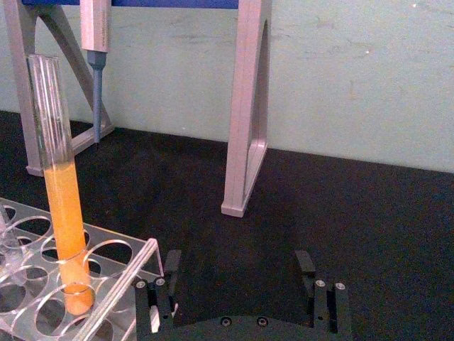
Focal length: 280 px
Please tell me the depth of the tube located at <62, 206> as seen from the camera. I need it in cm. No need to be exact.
18
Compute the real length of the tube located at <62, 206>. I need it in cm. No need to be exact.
17
